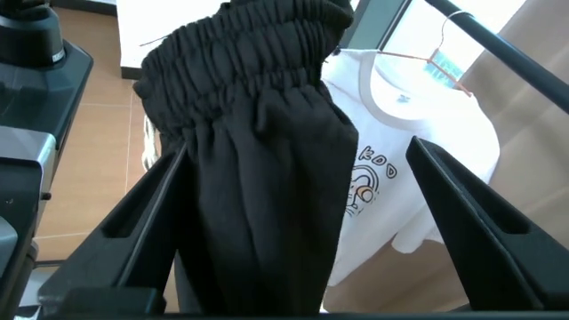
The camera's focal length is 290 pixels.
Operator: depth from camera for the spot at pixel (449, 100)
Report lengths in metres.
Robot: It's about 0.574 m away.
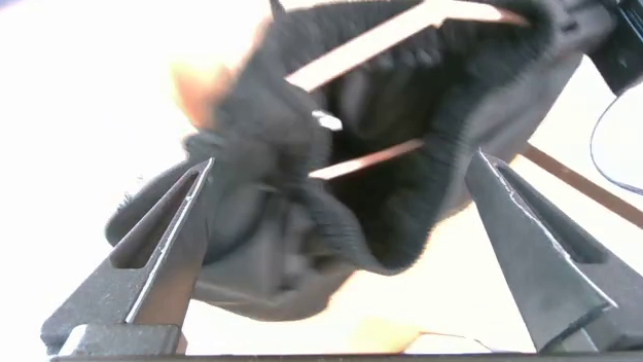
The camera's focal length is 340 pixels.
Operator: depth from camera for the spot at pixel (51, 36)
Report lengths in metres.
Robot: It's about 0.522 m away.
